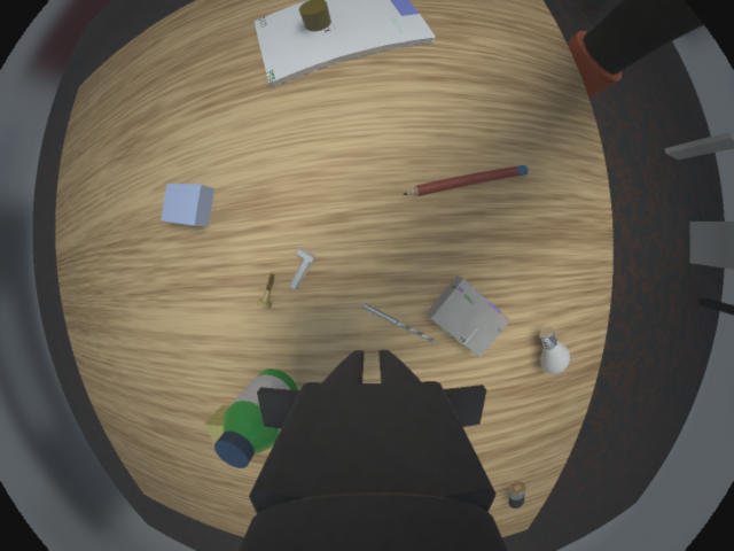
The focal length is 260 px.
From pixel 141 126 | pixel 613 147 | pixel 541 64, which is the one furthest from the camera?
pixel 613 147

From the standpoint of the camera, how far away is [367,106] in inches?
8.39

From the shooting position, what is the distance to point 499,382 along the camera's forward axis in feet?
0.790

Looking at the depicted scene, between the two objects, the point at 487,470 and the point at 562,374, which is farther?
the point at 487,470

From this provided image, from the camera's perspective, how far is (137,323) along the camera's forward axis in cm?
25.6

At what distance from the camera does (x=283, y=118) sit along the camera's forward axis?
0.218m

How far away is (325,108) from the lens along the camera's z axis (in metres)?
0.215

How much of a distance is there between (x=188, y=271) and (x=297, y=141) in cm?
18.0

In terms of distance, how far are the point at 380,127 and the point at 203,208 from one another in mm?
188

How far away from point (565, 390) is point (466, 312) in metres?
0.202

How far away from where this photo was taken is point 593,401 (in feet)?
3.929

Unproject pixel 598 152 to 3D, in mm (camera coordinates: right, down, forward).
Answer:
(278, -149, 202)

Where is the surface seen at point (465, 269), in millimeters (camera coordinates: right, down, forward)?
(90, -6, 228)

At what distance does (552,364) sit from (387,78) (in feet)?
1.083

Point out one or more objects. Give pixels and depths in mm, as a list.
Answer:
- block [187,204]: 208 mm
- box [468,316]: 212 mm
- bulb [553,352]: 208 mm
- bolt [268,288]: 230 mm
- hex key [302,268]: 227 mm
- bottle [248,421]: 167 mm

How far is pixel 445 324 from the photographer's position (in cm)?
21.4

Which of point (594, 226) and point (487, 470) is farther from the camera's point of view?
point (487, 470)

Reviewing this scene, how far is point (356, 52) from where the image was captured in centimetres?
19.5
